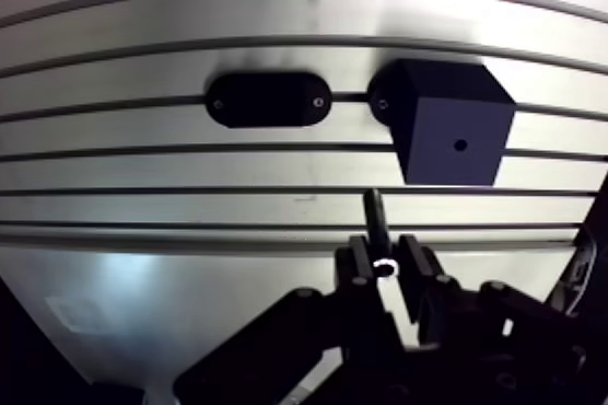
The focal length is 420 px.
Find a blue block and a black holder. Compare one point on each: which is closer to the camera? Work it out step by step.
Blue block: at (449, 119), depth: about 27.3 cm
Black holder: at (267, 97), depth: about 32.5 cm
Comparison: 27.3 < 32.5
Closer to the camera: blue block
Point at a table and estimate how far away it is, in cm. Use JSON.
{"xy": [120, 297], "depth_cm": 51.6}
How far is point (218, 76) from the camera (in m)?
0.33
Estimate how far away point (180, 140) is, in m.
0.37
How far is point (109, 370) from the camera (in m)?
0.67
